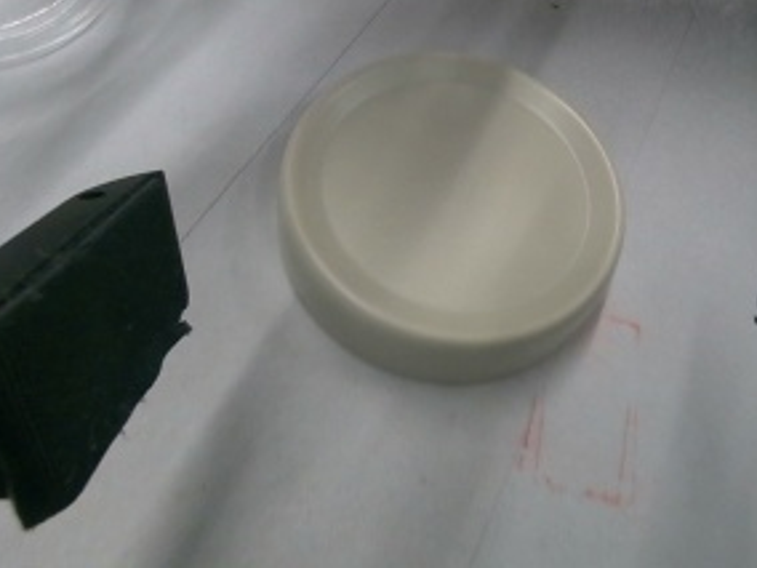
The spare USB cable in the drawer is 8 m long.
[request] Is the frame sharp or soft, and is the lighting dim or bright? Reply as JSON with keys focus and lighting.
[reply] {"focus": "soft", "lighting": "dim"}
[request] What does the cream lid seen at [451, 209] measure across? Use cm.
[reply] approximately 7.9 cm
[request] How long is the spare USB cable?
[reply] The spare USB cable is 8 m long.
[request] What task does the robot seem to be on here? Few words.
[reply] Probably picking up the round lid
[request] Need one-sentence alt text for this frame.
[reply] A round, pale object sits on a white surface with faint red marks, with a dark gripper finger at the left.
